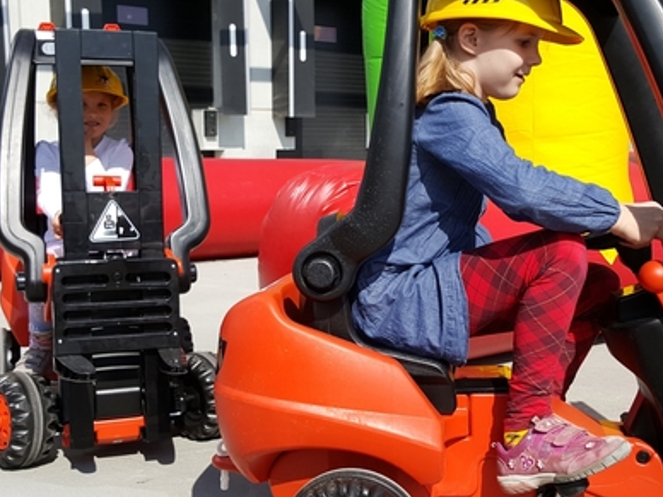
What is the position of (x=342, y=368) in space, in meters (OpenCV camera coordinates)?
(0.02, 0.23, 1.77)

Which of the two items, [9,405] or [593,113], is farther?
[593,113]

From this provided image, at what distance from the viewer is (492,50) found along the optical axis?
177 centimetres

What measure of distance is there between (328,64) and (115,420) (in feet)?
36.9

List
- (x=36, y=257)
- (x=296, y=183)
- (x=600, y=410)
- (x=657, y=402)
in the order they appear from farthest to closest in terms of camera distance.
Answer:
(x=296, y=183) → (x=600, y=410) → (x=36, y=257) → (x=657, y=402)

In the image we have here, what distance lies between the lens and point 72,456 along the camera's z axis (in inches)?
113

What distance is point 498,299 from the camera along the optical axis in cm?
180

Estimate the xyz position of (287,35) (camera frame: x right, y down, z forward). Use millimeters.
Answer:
(-561, -2754, 12008)

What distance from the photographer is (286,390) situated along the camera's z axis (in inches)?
70.4

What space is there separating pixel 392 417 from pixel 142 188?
1.38 meters

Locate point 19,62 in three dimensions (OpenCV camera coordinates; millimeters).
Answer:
(-934, -558, 2796)

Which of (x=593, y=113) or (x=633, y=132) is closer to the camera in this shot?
(x=633, y=132)

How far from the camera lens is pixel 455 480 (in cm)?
187

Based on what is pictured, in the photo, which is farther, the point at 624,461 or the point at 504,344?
the point at 504,344

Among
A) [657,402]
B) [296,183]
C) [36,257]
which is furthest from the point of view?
[296,183]

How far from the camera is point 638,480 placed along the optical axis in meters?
1.82

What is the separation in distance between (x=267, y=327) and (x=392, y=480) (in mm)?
384

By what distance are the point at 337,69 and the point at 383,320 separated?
12136 mm

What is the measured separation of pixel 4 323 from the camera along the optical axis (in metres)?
4.95

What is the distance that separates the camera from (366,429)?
5.71 feet

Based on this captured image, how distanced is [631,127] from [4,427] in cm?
193

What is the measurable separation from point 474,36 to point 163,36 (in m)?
10.7

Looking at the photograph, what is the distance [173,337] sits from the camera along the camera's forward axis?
2.76m
